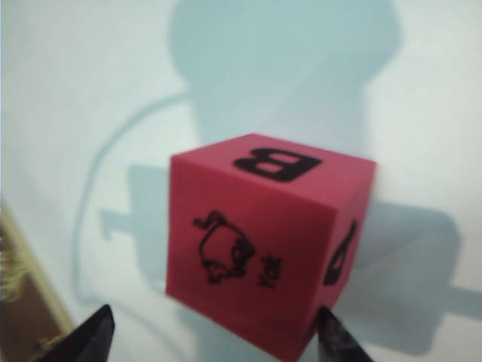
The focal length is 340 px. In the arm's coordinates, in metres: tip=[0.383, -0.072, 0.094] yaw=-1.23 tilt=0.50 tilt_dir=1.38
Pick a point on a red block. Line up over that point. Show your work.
Red block: pixel (266, 213)
Where the gripper would land: (226, 305)
Gap right in the image ≈ 0.011 m
Gap up in the image ≈ 0.032 m
Image right, in the arm's axes = (cos(yaw), sin(yaw)) = (cos(-1.23), sin(-1.23)) = (0.334, -0.942)
Image up, in the arm's axes = (-sin(yaw), cos(yaw)) = (0.942, 0.334)
Move = gap right * image right + gap up * image up = 0.011 * (0.334, -0.942) + 0.032 * (0.942, 0.334) = (0.034, 0.000) m
Goal = tip + move = (0.383, -0.072) + (0.034, 0.000) = (0.417, -0.072) m
Length of the move = sqrt(0.034^2 + 0.000^2) = 0.034 m
Lined up before the move (within 0.02 m)? 0.034 >= 0.02, so no
